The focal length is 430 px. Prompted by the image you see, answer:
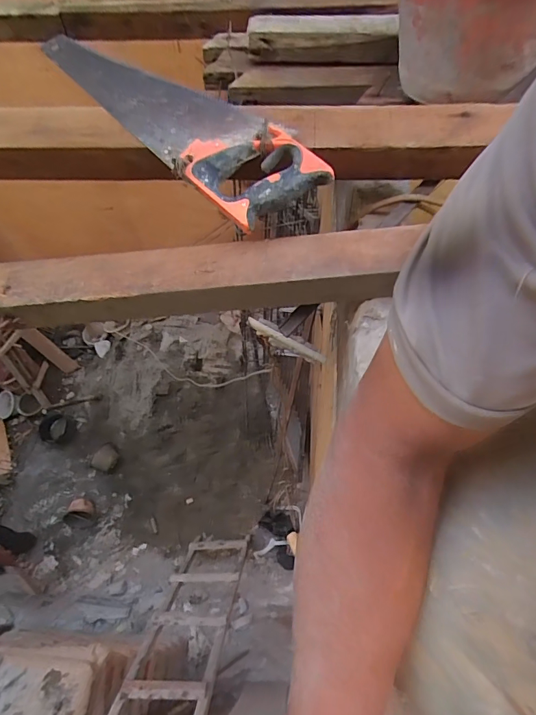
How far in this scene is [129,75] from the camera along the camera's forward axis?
1.767 ft

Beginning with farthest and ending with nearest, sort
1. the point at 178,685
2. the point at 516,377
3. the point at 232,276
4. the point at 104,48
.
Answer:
the point at 178,685, the point at 104,48, the point at 232,276, the point at 516,377

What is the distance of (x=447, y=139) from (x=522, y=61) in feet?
0.57

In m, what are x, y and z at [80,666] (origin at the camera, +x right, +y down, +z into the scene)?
(-0.824, 1.353, 1.870)

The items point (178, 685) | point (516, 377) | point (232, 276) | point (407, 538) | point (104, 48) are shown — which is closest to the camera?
point (516, 377)

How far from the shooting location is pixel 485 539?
25.8cm

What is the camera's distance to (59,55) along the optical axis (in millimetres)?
558

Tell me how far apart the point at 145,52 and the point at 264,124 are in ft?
1.53

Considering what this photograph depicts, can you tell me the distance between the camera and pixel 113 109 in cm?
53.9

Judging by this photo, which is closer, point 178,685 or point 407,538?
point 407,538

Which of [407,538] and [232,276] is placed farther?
[232,276]

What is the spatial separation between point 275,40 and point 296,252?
0.41m

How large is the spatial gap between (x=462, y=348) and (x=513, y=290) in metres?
0.03

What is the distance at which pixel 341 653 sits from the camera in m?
0.24

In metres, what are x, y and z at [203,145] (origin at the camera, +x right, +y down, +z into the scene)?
(-0.072, -0.237, 0.477)

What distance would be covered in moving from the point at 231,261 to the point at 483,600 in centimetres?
38.6

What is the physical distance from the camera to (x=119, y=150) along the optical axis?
0.52 metres

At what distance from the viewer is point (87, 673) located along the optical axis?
1.83 metres

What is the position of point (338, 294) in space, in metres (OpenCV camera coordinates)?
(0.082, -0.073, 0.497)

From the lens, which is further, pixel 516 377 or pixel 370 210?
pixel 370 210

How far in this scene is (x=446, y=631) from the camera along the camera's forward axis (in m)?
0.24

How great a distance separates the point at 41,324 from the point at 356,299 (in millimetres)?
375

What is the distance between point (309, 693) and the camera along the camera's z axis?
247mm
